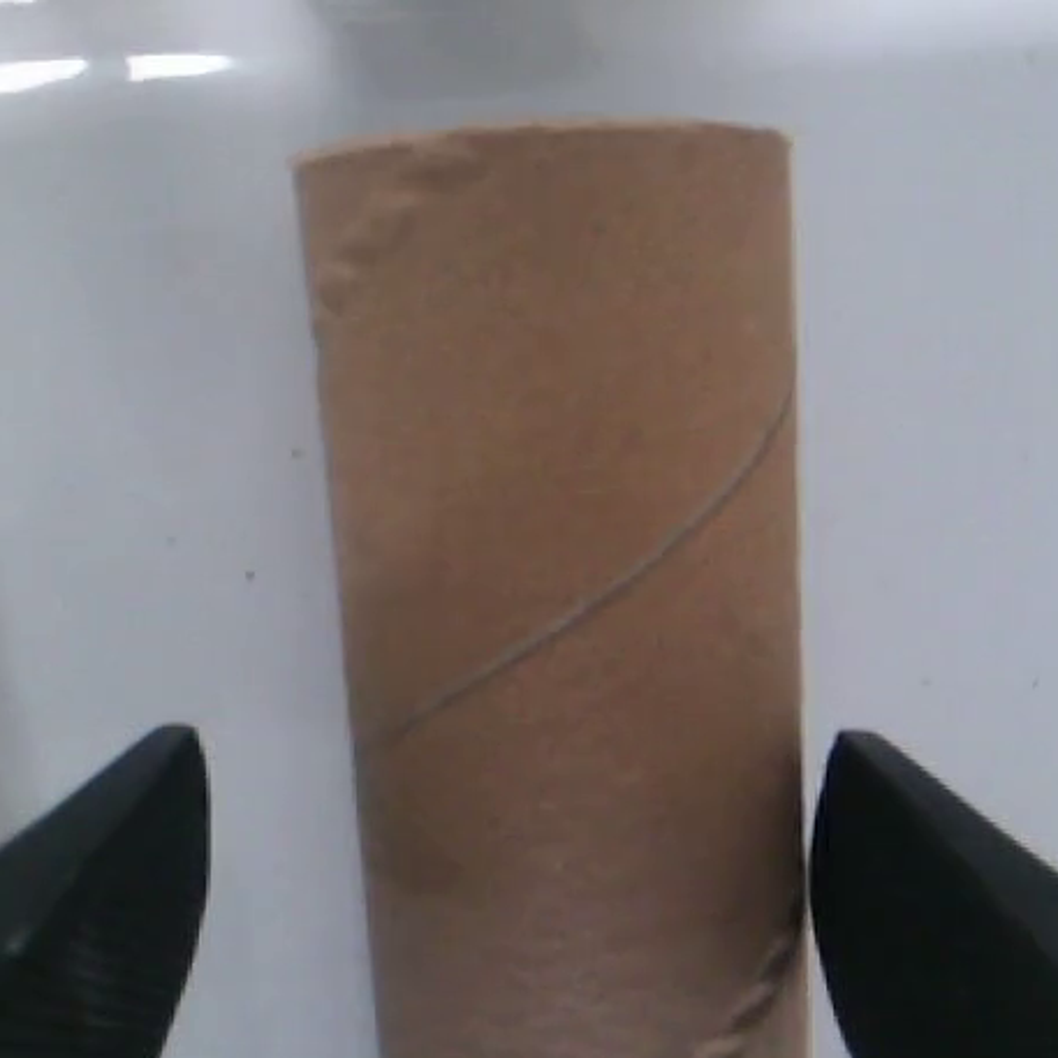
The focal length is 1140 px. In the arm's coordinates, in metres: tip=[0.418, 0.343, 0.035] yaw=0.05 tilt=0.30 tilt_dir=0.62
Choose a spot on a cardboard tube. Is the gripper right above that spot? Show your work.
Cardboard tube: pixel (556, 318)
Where the gripper would land: (524, 808)
Offset right in the image ≈ -0.004 m
Offset up in the image ≈ 0.052 m
Image right, in the arm's axes = (cos(yaw), sin(yaw)) = (cos(0.05), sin(0.05)) = (0.999, 0.050)
Image up, in the arm's axes = (-sin(yaw), cos(yaw)) = (-0.050, 0.999)
Move = offset right * image right + offset up * image up = -0.004 * (0.999, 0.050) + 0.052 * (-0.050, 0.999) = (-0.007, 0.052) m
New position = tip + move = (0.418, 0.343) + (-0.007, 0.052) = (0.411, 0.395) m
Distance to move = sqrt((-0.007)^2 + 0.052^2) = 0.052 m
Lined up (within 0.02 m)? 0.052 >= 0.02, so no
